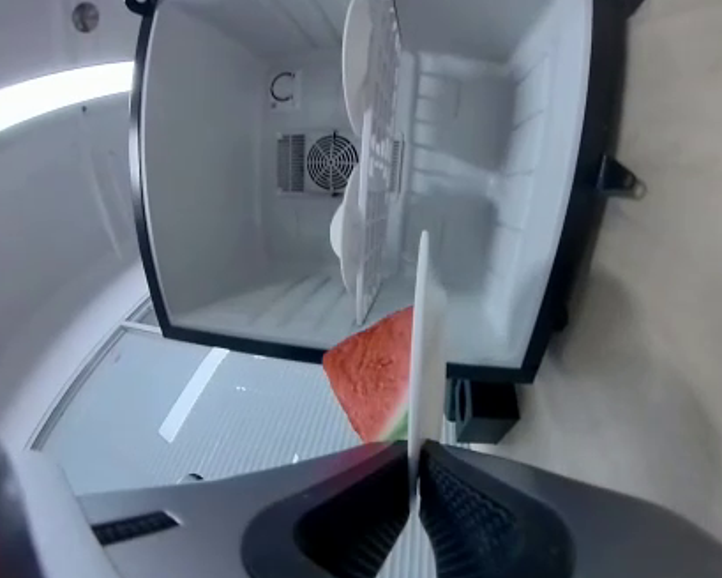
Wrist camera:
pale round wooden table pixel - not in frame
